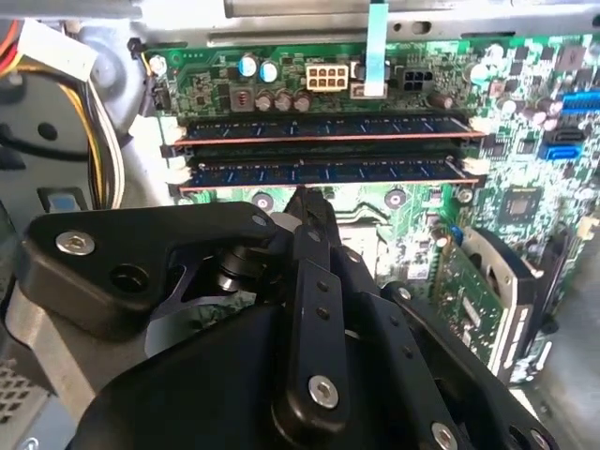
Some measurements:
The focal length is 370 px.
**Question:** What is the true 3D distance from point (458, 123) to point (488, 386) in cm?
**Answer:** 12.2 centimetres

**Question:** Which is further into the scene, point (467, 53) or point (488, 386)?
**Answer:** point (467, 53)

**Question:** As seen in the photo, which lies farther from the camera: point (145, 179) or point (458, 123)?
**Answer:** point (145, 179)

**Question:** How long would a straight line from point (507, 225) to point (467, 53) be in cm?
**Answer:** 10.3 centimetres

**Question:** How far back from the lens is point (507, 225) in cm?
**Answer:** 21.9 centimetres

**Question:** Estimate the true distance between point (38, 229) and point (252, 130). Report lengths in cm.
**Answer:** 11.5 centimetres

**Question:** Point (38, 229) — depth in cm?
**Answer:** 6.7 centimetres

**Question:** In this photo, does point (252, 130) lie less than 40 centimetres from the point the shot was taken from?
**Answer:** yes

